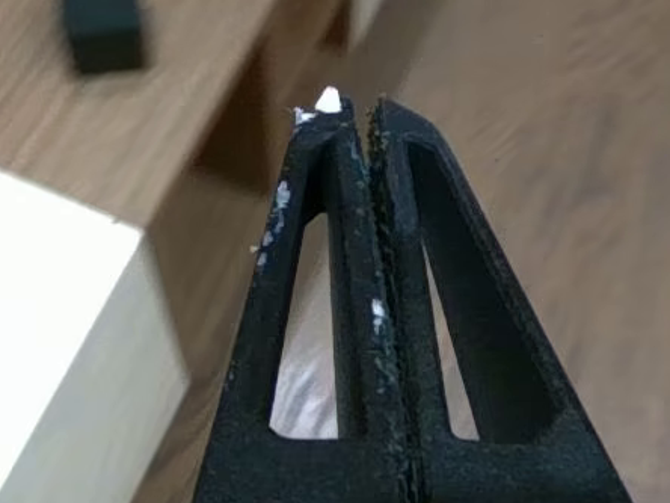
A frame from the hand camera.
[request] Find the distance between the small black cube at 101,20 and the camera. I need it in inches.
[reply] I'd say 20.8 inches.
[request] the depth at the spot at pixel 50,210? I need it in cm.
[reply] The camera is 54.3 centimeters from the spot at pixel 50,210.
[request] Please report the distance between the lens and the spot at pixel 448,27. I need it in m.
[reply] Approximately 1.100 meters.
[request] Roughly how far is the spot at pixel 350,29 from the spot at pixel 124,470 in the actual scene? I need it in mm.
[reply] 429 millimeters or so.
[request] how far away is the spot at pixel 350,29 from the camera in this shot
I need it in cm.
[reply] I'd say 88.0 centimeters.
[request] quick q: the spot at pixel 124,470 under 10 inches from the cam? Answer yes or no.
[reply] No.
